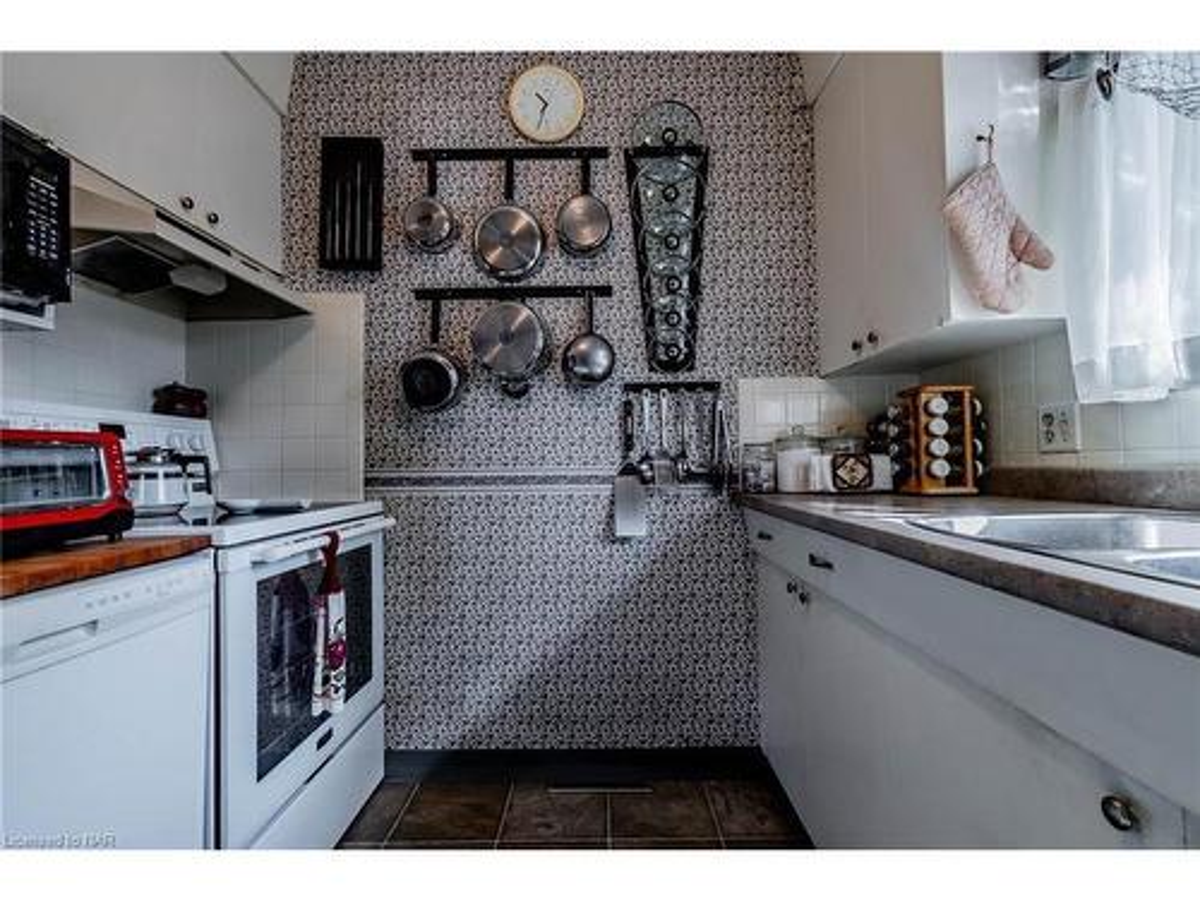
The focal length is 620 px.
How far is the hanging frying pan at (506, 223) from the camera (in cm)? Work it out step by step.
Opposite edges: (503, 165), (543, 258)
Real span ~ 32.4 cm
Span in the image = sqrt((543 - 503)**2 + (258 - 165)**2) = 101 px
Distance = focal length * real span / span in the image = 620 * 32.4 / 101 = 198.9 cm
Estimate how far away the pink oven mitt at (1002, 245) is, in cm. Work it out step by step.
Opposite edges: (952, 190), (1025, 304)
Real span ~ 26.9 cm
Span in the image = sqrt((1025 - 952)**2 + (304 - 190)**2) = 135 px
Distance = focal length * real span / span in the image = 620 * 26.9 / 135 = 123.5 cm
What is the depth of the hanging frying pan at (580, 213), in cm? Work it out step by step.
Opposite edges: (581, 160), (606, 244)
Real span ~ 27.9 cm
Span in the image = sqrt((606 - 581)**2 + (244 - 160)**2) = 88 px
Distance = focal length * real span / span in the image = 620 * 27.9 / 88 = 196.6 cm
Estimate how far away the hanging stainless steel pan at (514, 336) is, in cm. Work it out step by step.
Opposite edges: (512, 300), (512, 381)
Real span ~ 25.1 cm
Span in the image = 381 - 300 = 81 px
Distance = focal length * real span / span in the image = 620 * 25.1 / 81 = 192.1 cm
